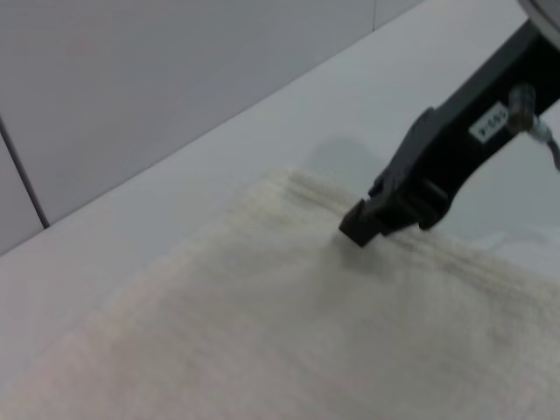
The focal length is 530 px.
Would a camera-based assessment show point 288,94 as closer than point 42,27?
No

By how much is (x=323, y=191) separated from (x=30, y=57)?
20.0cm

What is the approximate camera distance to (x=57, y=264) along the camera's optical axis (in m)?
0.345

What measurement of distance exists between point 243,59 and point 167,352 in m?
0.248

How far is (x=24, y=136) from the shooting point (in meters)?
0.320

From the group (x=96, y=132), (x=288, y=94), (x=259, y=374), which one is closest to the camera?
(x=259, y=374)

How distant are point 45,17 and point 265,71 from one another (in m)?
0.203

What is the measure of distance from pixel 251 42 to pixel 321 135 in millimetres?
93

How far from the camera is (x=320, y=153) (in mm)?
413

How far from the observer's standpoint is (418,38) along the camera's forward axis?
1.813 ft

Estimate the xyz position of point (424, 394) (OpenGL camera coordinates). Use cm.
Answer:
(7.1, -8.7, -25.5)

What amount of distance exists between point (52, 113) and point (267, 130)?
0.174 metres

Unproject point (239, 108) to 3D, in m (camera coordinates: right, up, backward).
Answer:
(-0.030, 0.089, -0.459)

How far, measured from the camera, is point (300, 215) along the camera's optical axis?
1.174 feet

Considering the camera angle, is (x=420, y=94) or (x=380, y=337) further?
(x=420, y=94)

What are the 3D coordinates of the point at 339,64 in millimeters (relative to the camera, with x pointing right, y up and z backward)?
(64, 145, -522)

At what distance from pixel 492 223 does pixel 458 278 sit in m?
0.056

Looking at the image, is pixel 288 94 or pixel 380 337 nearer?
pixel 380 337

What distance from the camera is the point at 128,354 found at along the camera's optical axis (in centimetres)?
28.6

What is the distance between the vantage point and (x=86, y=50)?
323mm

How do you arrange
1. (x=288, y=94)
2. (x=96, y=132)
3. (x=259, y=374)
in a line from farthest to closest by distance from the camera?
(x=288, y=94)
(x=96, y=132)
(x=259, y=374)

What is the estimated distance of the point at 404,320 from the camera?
0.288 metres

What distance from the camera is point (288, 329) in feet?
0.950
